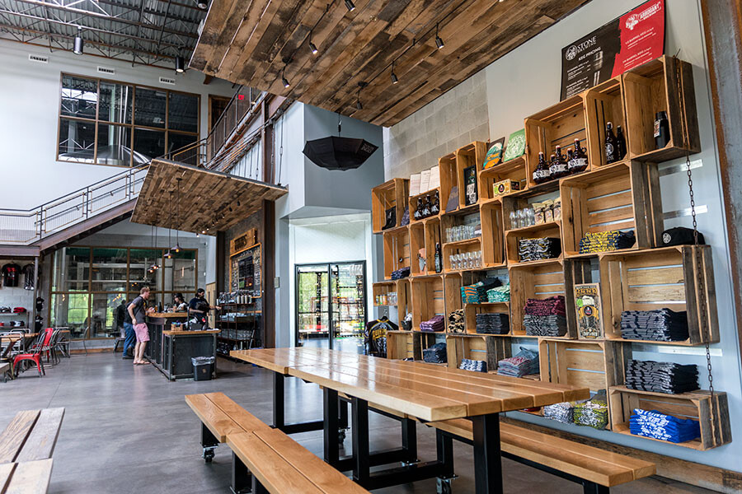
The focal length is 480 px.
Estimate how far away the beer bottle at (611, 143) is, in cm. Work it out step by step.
Endpoints: (608, 122), (612, 163)
Real size ~ 30.7 cm
Apparent size = sqrt((612 - 608)**2 + (163 - 122)**2) = 41 px
Depth = focal length * real size / apparent size = 480 * 30.7 / 41 = 359.4 cm
